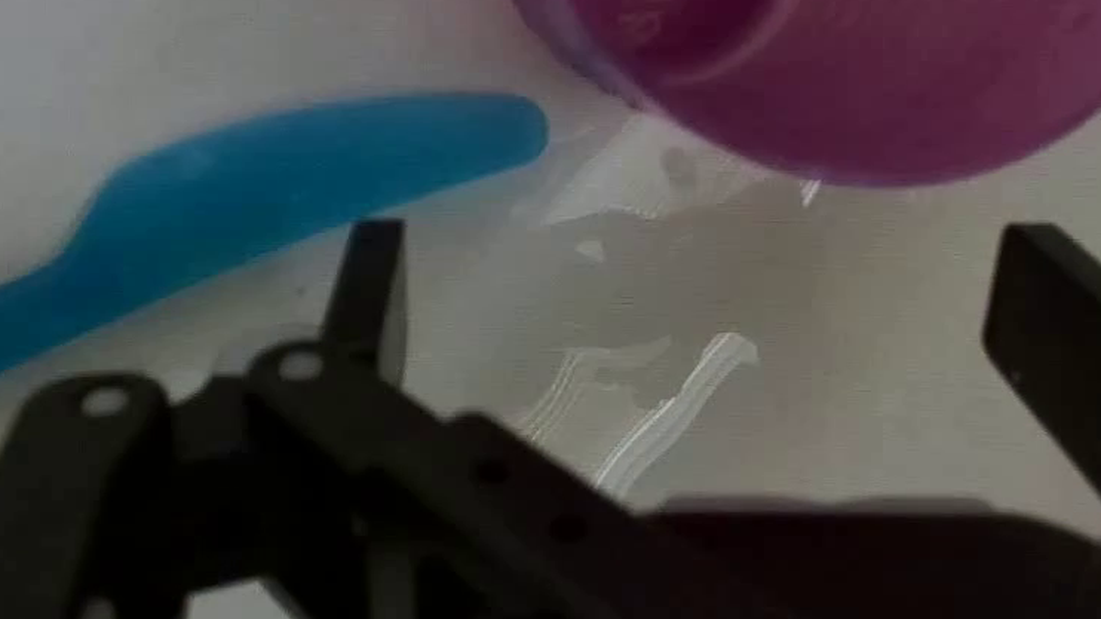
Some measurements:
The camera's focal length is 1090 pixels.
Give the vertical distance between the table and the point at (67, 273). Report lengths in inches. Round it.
0 in
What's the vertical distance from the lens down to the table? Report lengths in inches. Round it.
7 in
